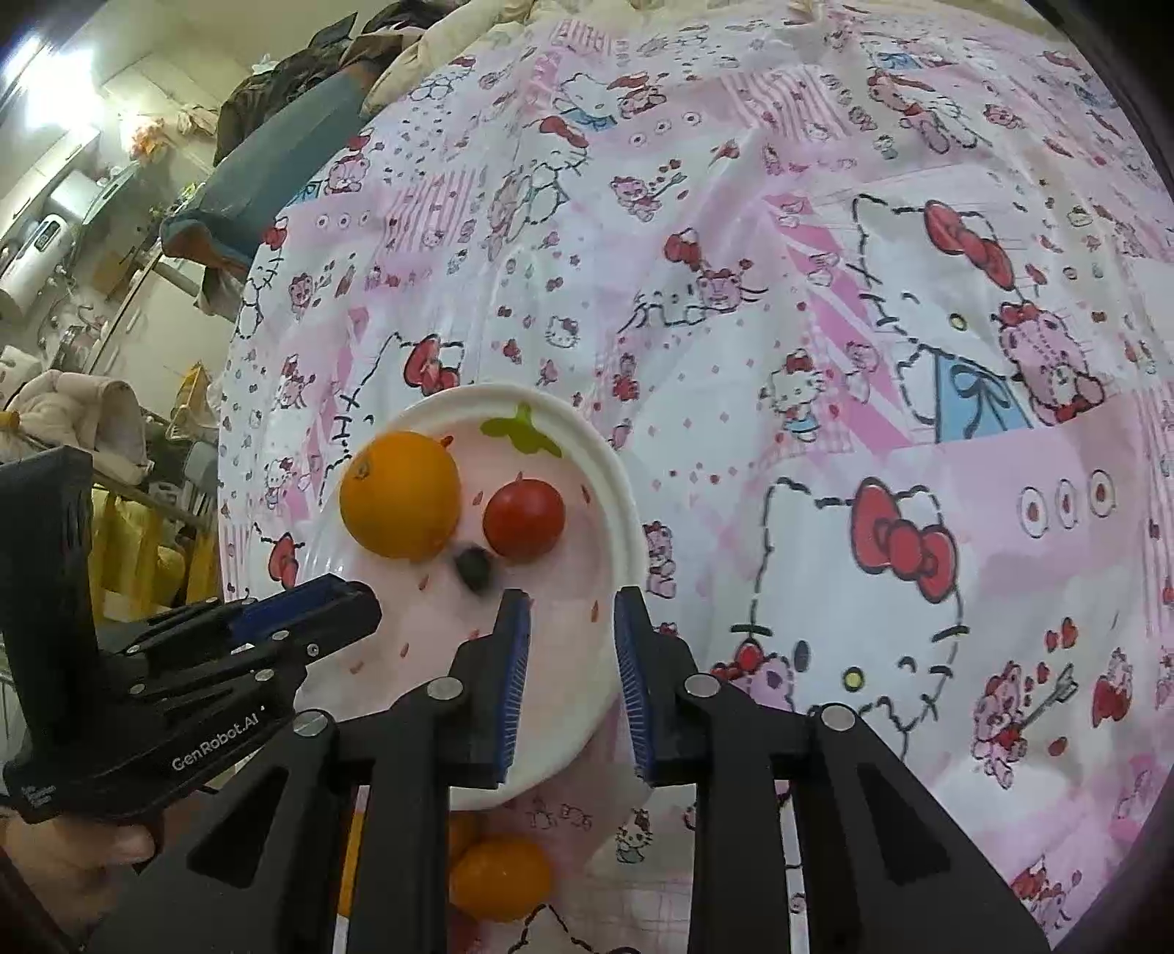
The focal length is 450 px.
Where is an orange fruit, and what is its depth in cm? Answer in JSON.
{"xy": [401, 488], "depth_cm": 18.9}
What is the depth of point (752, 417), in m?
0.169
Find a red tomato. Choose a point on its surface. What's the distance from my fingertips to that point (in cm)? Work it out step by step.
Where the fingertips would meet: pixel (572, 613), depth ≈ 12.9 cm
Red tomato: pixel (523, 521), depth ≈ 18.3 cm
Forward = object depth - fingertip depth = 18.3 - 12.9 = 5.4 cm
Right of the fingertips ≈ -2.0 cm
Down from the fingertips ≈ -2.3 cm
Total distance = sqrt(forward^2 + right^2 + down^2) = sqrt(5.4^2 + (-2.0)^2 + (-2.3)^2) = 6.2 cm
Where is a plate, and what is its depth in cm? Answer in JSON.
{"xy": [499, 432], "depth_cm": 21.9}
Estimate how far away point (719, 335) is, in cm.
18.8
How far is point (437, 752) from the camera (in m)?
0.061
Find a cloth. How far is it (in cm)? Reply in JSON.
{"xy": [882, 227], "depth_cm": 15.5}
